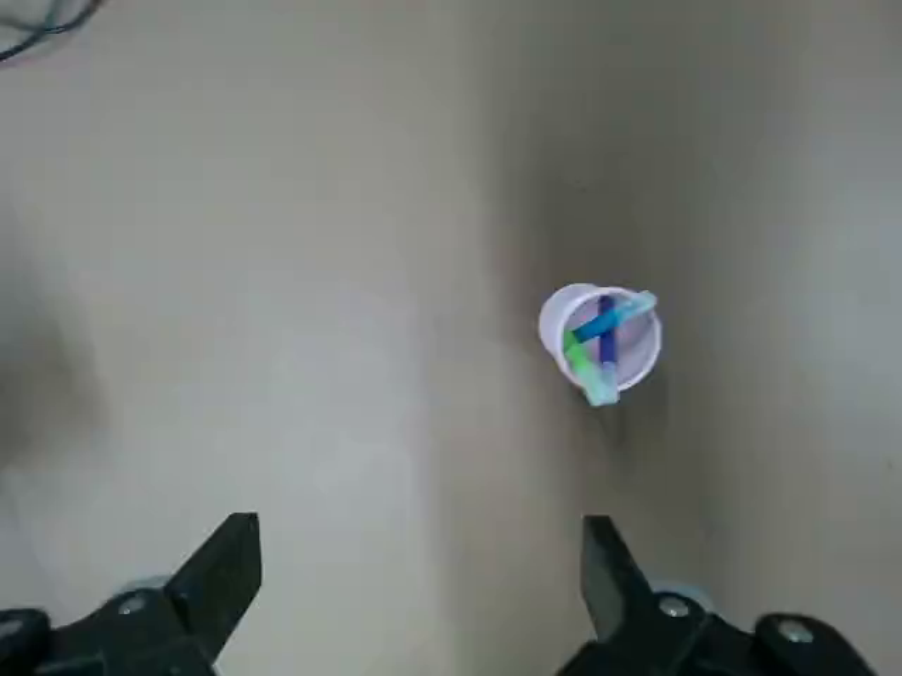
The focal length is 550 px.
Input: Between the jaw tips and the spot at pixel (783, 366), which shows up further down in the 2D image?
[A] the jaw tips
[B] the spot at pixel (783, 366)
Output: [A] the jaw tips
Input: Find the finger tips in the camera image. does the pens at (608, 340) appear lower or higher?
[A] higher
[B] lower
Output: [A] higher
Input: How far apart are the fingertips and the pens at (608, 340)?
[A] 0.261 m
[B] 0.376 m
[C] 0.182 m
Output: [B] 0.376 m
